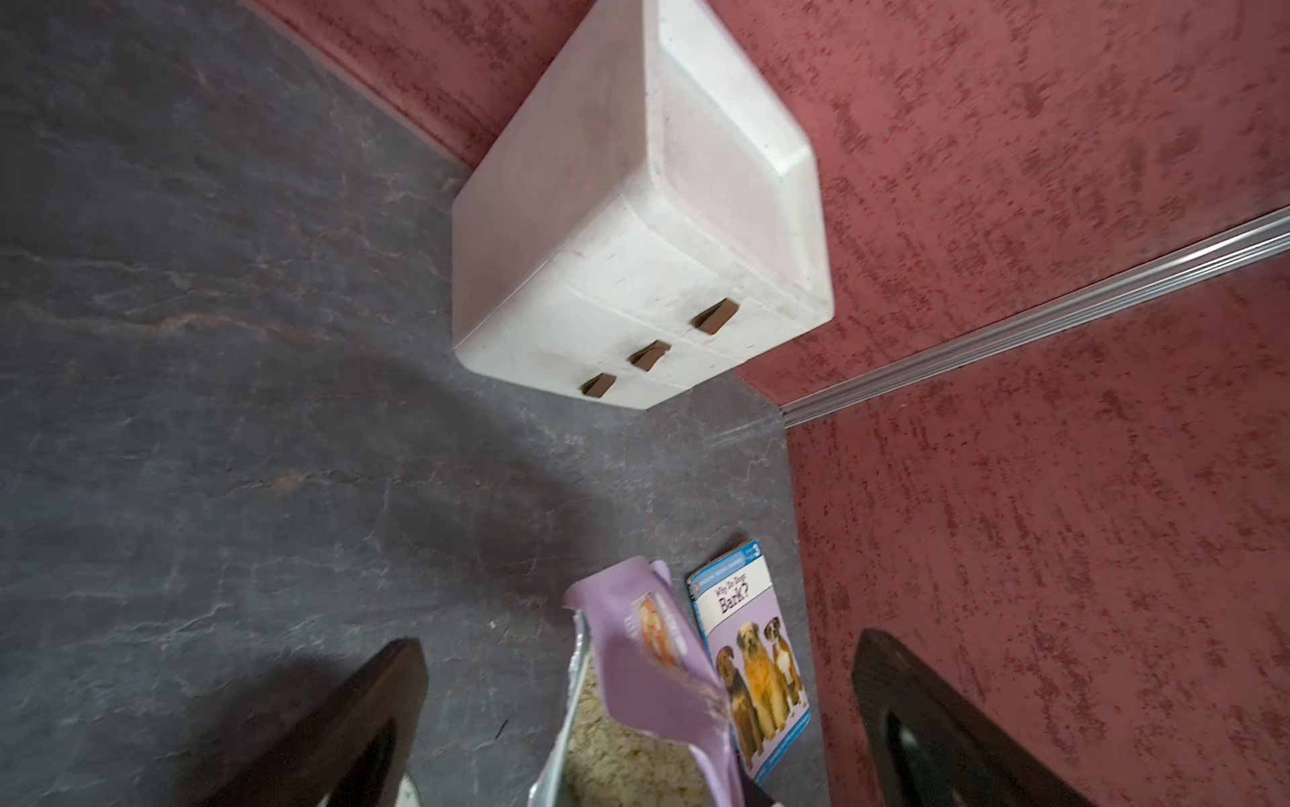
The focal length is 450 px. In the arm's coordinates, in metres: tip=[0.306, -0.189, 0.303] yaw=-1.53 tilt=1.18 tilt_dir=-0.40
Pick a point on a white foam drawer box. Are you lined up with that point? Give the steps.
White foam drawer box: pixel (642, 259)
Going straight down, the gripper lands at: (288, 670)
Gap right in the image ≈ 0.084 m
Gap up in the image ≈ 0.227 m
Image right, in the arm's axes = (cos(yaw), sin(yaw)) = (cos(-1.53), sin(-1.53)) = (0.041, -0.999)
Image up, in the arm's axes = (-sin(yaw), cos(yaw)) = (0.999, 0.041)
Move = gap right × image right + gap up × image up = 0.084 × (0.041, -0.999) + 0.227 × (0.999, 0.041) = (0.230, -0.075) m
Goal = tip + move = (0.306, -0.189) + (0.230, -0.075) = (0.536, -0.264) m
Length of the move = √(0.230² + (-0.075)²) = 0.242 m
Lined up (within 0.02 m)? 0.242 ≥ 0.02, so no
